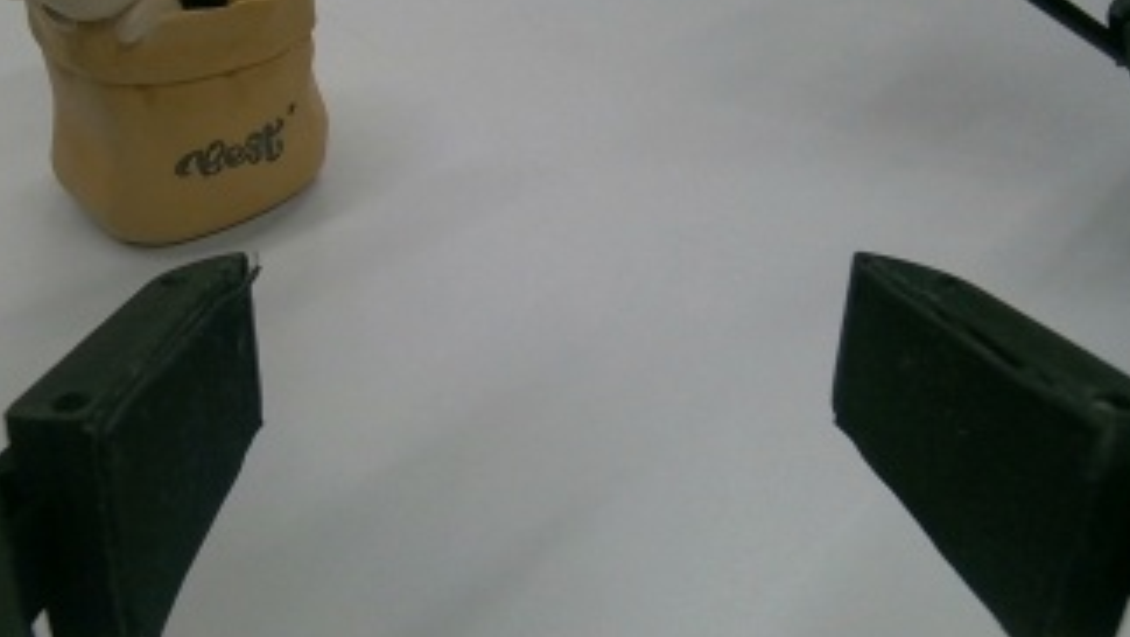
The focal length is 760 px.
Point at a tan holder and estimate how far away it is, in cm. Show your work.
Position in the image: (187, 110)
Opposite edges: (53, 97), (312, 55)
Span in pixels = sqrt((312 - 53)^2 + (97 - 55)^2) = 262 px
Actual span ≈ 7.3 cm
Depth = focal length * actual span / span in pixels = 760 * 7.3 / 262 = 21.2 cm
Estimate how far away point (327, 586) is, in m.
0.173
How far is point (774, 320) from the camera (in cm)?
24.3
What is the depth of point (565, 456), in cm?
20.2
